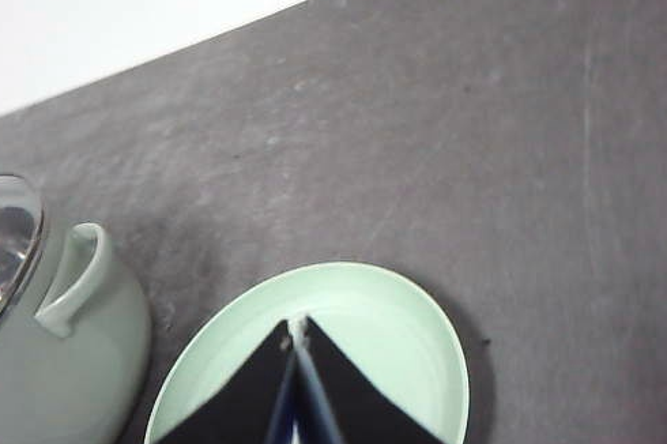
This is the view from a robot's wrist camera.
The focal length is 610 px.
Measured against the claw, the plate at (395,326) lies right.
Only counting the approach direction, the plate at (395,326) is forward of the fingertip plane by 21 centimeters.
